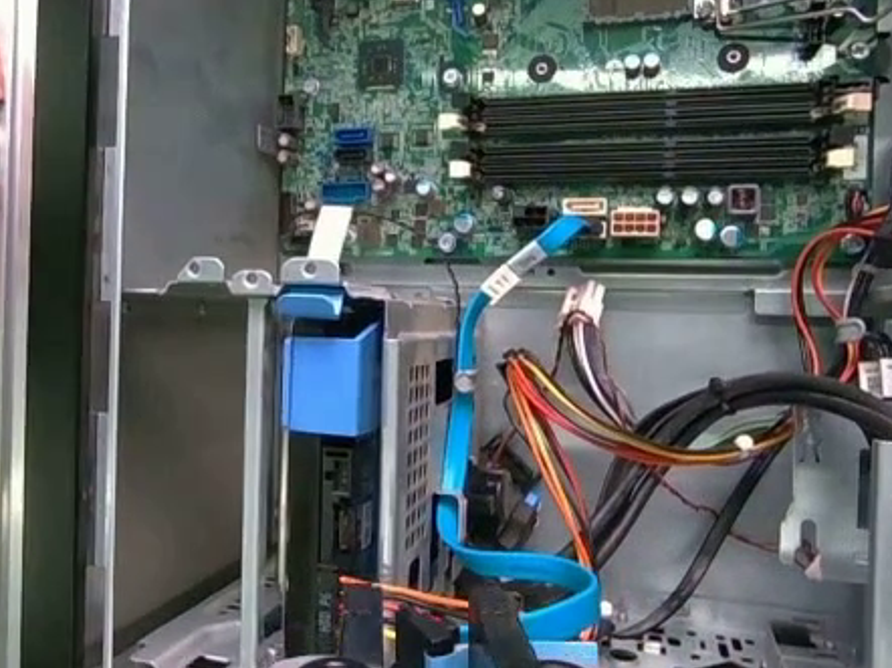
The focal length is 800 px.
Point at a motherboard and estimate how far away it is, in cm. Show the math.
Pixel: (602, 19)
Edge pixels: (287, 33), (874, 42)
Apparent size = √((874 − 287)² + (42 − 33)²) = 587 px
Actual size ≈ 24.5 cm
Depth = focal length × actual size / apparent size = 800 × 24.5 / 587 = 33.4 cm
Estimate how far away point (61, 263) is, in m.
0.229
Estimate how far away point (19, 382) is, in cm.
45.4
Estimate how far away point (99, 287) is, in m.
0.232
